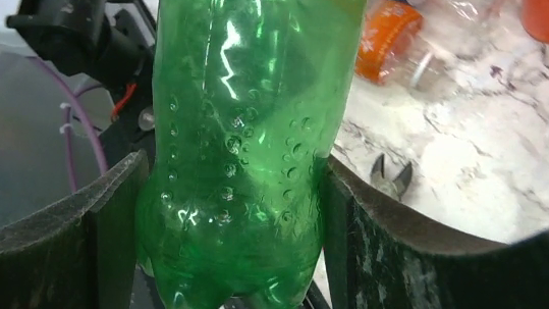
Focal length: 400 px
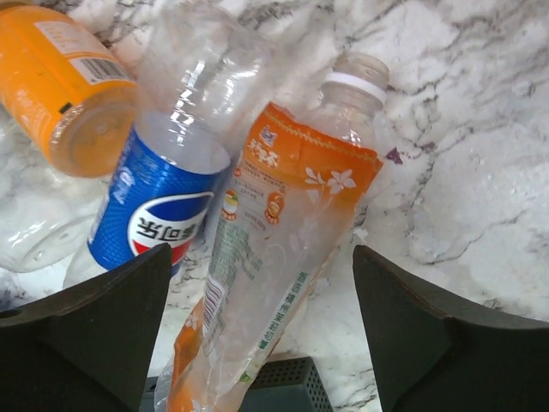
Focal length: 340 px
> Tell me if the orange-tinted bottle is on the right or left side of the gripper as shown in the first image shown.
right
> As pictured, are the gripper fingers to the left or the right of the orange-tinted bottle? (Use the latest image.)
right
